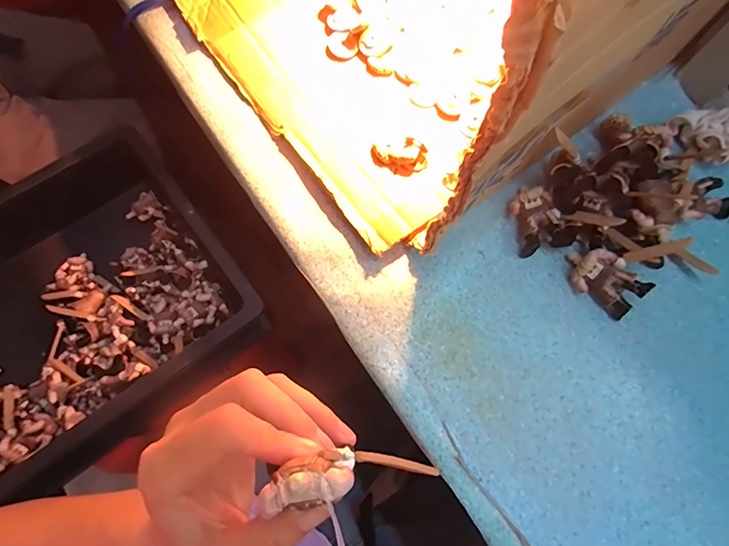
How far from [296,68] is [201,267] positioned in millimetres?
271

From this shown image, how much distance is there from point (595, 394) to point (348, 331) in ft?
0.626

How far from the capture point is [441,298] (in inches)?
12.58

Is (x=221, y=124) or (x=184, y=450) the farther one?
(x=221, y=124)

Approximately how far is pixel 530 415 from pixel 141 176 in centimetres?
57.7

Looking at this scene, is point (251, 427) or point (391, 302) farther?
point (391, 302)

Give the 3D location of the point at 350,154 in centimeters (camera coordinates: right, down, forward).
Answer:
(-1.2, -10.1, 34.4)

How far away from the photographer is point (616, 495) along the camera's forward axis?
0.929ft

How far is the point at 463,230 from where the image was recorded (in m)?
0.337

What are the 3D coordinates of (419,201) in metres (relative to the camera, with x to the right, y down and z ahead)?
(0.046, -0.059, 0.334)

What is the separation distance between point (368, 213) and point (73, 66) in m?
0.578

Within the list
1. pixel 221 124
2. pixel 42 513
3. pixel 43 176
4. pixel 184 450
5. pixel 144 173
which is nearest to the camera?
pixel 184 450

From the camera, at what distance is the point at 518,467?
286 mm

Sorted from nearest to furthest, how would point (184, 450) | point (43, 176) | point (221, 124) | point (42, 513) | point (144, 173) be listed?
point (184, 450) → point (42, 513) → point (221, 124) → point (43, 176) → point (144, 173)

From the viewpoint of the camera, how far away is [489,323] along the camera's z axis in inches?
12.45

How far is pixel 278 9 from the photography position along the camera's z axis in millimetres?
389

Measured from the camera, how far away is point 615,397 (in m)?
0.302

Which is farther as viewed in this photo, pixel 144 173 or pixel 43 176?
pixel 144 173

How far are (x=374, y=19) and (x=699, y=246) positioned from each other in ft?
1.128

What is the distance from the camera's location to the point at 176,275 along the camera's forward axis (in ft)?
1.611

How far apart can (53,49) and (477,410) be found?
758 millimetres

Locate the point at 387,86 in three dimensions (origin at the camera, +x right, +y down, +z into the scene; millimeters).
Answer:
(21, -169, 365)

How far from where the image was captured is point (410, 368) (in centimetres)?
30.4
